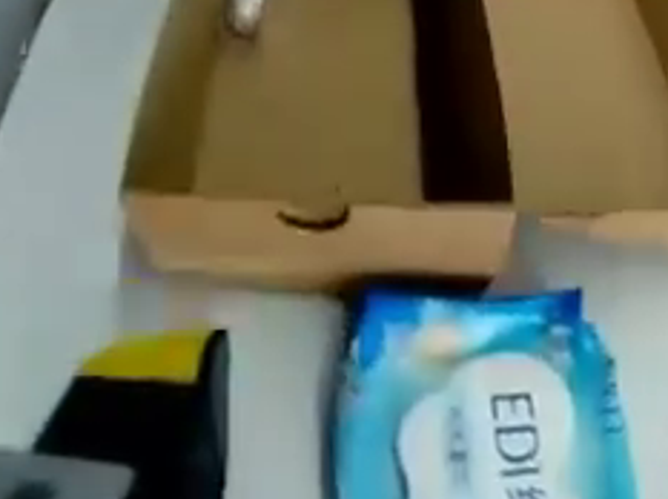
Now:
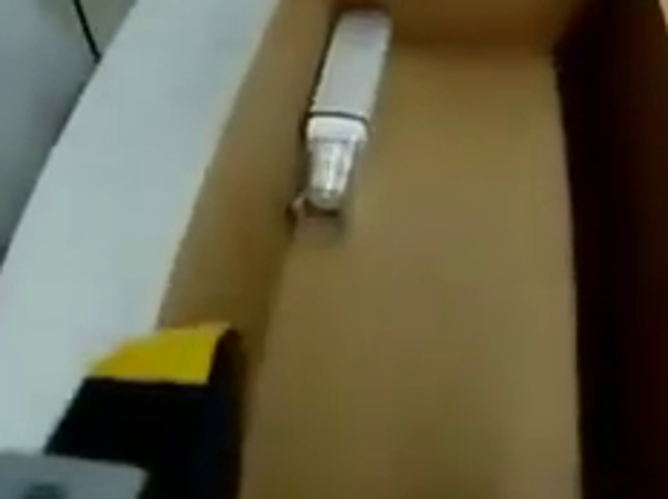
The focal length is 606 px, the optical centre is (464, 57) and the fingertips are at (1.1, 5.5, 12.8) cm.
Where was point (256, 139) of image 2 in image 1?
out of view
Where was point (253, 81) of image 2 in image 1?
out of view
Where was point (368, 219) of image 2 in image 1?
[272, 47]
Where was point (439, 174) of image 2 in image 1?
[321, 13]
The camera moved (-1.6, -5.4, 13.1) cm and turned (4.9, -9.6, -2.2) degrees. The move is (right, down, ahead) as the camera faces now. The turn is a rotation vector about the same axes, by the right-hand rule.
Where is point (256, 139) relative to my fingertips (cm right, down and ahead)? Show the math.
In image 1: out of view, so can't triangulate
Depth by eye: about 21.1 cm
Right of the camera: about -7.6 cm
Down from the camera: about 3.0 cm
Offset = (right, down, depth) - fingertips = (-7.6, 3.0, 21.1) - (1.1, 5.5, 12.8) = (-8.7, -2.5, 8.3) cm
Between the fingers? no
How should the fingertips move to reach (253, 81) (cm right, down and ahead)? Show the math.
In image 1: out of view, so can't triangulate
Depth by eye: about 20.7 cm
Right of the camera: about -7.5 cm
Down from the camera: about 0.9 cm
Offset = (right, down, depth) - fingertips = (-7.5, 0.9, 20.7) - (1.1, 5.5, 12.8) = (-8.6, -4.6, 7.9) cm
Between the fingers? no
